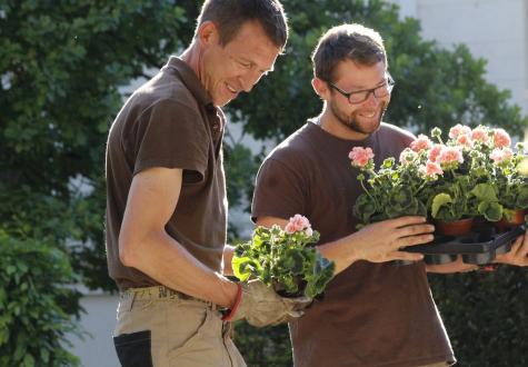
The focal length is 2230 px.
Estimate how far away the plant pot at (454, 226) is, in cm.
734.8
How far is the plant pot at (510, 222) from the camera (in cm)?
755.5
